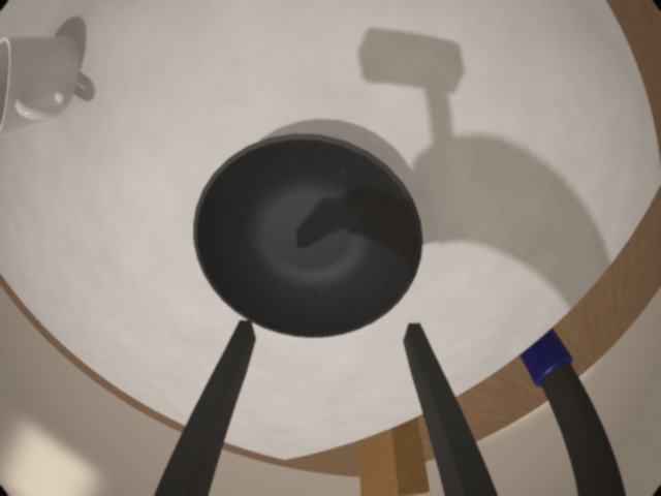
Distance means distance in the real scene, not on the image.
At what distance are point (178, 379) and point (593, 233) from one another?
0.605 m

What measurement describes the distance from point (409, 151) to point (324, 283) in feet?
0.382

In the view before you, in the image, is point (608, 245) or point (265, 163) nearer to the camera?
point (265, 163)

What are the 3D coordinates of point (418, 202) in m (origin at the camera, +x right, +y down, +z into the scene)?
(0.063, -0.033, 0.170)

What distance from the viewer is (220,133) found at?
0.147 metres

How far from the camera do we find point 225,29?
0.110m

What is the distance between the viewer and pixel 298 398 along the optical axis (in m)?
0.312

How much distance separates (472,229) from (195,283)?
246mm

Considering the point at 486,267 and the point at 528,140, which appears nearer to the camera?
the point at 528,140

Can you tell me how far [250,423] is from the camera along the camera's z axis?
0.382m

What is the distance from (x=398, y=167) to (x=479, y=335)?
0.712 feet

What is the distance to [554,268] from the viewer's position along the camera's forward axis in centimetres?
19.8

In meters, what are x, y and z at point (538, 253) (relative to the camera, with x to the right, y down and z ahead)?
(0.204, 0.006, 0.189)

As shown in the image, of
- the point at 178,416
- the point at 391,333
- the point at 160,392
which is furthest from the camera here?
the point at 178,416

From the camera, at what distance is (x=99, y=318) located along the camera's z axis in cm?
25.7

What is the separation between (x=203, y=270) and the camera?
0.155m

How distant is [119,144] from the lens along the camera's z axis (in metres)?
0.144
